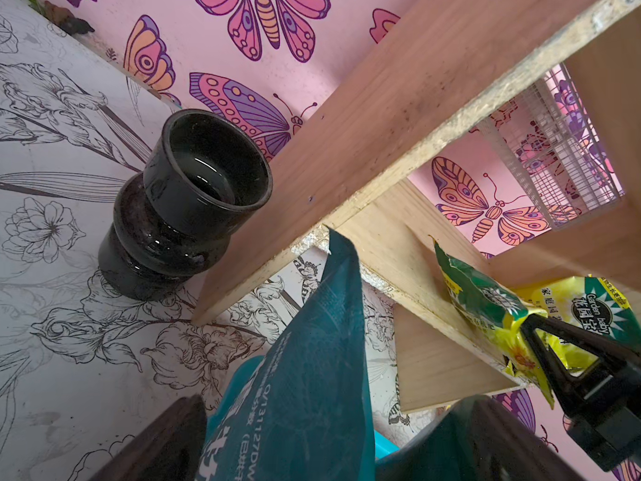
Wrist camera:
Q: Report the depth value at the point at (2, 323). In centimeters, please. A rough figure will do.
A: 27cm
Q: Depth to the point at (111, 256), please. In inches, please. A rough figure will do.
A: 12in
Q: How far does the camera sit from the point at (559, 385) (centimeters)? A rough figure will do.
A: 24cm
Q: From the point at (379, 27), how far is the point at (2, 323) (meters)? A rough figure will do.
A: 0.50m
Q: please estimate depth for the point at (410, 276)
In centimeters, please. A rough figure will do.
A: 30cm
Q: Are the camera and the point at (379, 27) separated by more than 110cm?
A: No
